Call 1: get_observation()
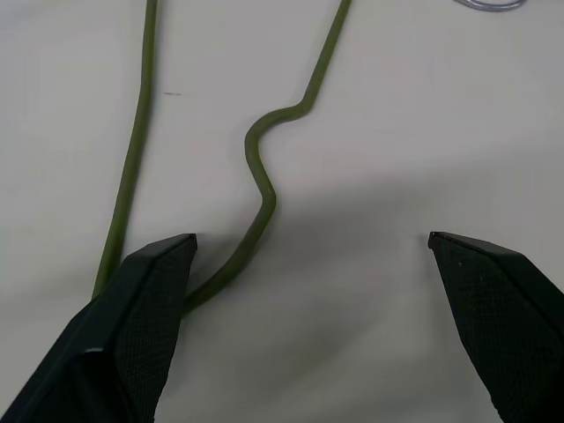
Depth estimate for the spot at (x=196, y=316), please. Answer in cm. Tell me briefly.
It's roughly 9.4 centimeters from the lens.
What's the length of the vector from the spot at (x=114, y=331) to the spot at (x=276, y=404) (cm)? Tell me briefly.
Roughly 5.0 centimeters in a straight line.
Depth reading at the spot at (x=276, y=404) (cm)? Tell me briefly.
8.8 centimeters, roughly.
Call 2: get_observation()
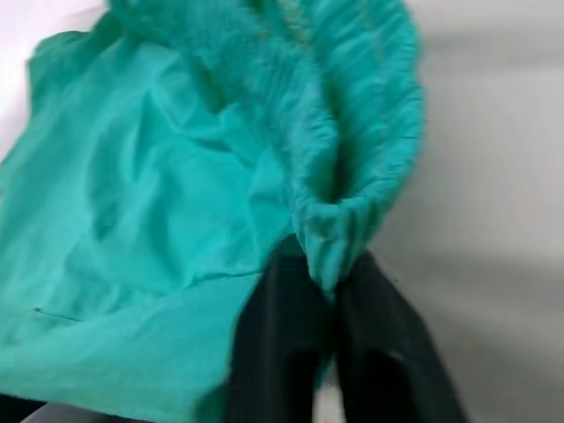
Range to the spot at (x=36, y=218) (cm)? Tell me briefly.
It's 20.5 centimeters away.
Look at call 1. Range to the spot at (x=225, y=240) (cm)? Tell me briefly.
10.3 centimeters.
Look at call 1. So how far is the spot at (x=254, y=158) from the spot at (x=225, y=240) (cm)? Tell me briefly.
About 2.7 centimeters apart.
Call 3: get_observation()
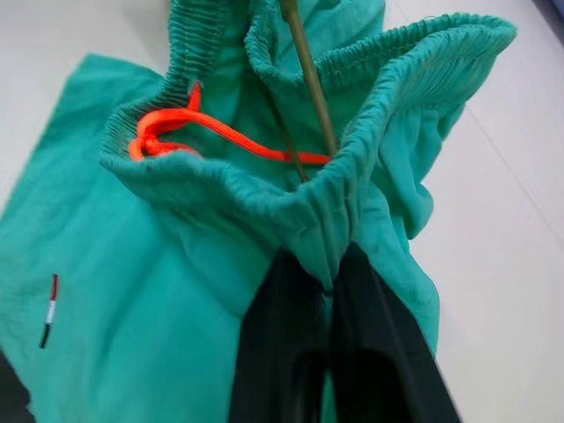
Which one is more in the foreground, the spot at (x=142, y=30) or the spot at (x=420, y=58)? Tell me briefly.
Closer: the spot at (x=420, y=58)
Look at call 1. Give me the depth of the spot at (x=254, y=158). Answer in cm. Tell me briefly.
I'd say 11.0 centimeters.
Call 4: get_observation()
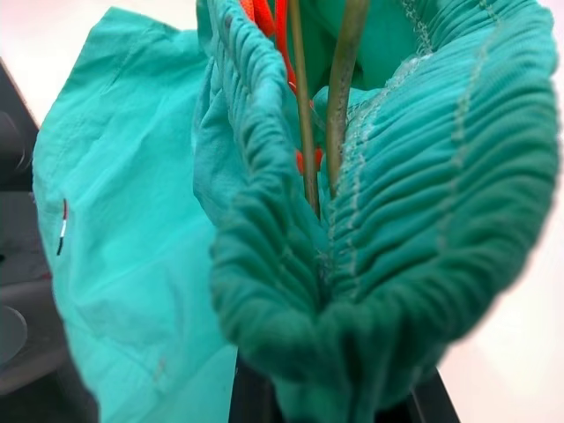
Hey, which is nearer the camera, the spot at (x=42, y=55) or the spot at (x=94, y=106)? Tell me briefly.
Should be the spot at (x=94, y=106).
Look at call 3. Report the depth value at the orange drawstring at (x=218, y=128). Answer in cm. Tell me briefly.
It's 12.5 centimeters away.
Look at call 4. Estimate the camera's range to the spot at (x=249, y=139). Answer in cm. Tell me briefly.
Maybe 6.8 centimeters.
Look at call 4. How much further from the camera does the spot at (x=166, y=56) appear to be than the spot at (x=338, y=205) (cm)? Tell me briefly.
Looks like 15.9 centimeters.
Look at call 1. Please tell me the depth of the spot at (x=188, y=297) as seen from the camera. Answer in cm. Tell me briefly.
Looks like 9.6 centimeters.
